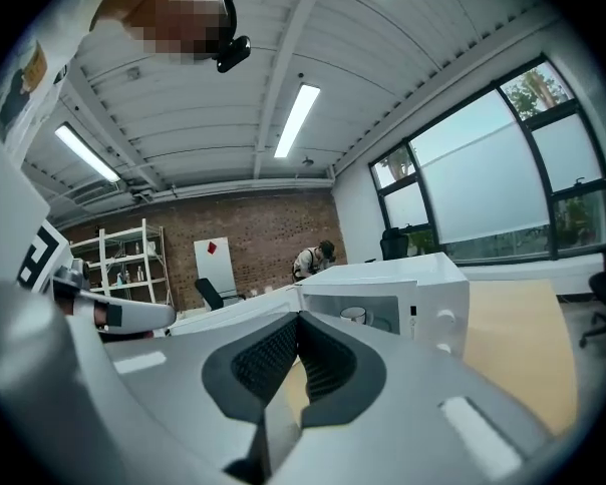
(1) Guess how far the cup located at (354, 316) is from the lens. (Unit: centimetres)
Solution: ~40.1 centimetres.
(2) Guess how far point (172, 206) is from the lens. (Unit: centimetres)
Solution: ~232.8 centimetres.
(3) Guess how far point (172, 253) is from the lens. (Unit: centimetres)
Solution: ~225.1 centimetres.
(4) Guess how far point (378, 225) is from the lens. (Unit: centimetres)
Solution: ~266.6 centimetres.
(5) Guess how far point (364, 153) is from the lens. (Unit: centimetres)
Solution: ~255.3 centimetres.
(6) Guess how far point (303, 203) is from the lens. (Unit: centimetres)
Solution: ~331.0 centimetres.
